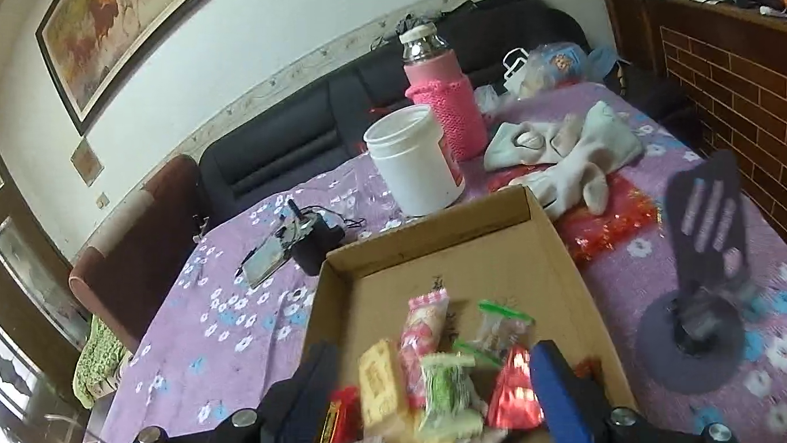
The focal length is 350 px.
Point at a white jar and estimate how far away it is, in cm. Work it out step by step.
Position in the image: (409, 151)
Endpoints: (383, 177), (446, 145)
Size in the image = sqrt((446 - 383)^2 + (177 - 145)^2) = 71 px
Actual size: about 7.8 cm
Distance from the camera = focal length * actual size / size in the image = 350 * 7.8 / 71 = 38.5 cm
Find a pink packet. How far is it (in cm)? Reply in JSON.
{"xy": [422, 331], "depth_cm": 24.6}
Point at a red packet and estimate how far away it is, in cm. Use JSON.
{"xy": [515, 406], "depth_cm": 17.6}
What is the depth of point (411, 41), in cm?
38.0
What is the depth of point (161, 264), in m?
1.264
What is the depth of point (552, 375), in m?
0.096
